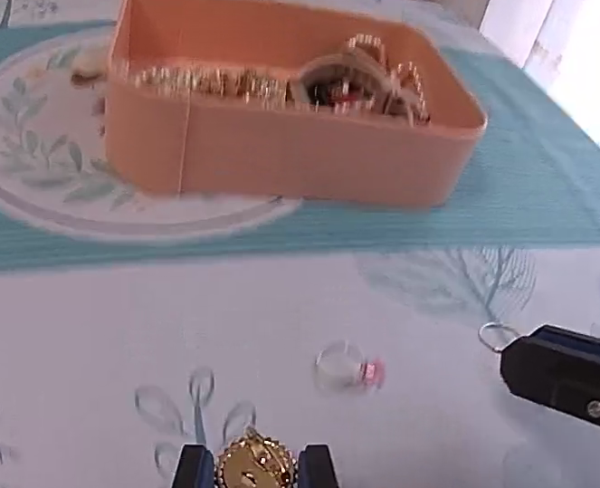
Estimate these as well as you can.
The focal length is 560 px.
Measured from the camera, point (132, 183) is 22.8 cm away.
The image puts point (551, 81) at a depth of 59.5 cm.
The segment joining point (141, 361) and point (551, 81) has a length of 59.7 cm.
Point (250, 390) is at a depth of 17.3 cm.
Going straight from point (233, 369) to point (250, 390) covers 0.9 cm.
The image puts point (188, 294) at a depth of 19.5 cm.
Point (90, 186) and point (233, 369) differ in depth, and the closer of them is point (233, 369).
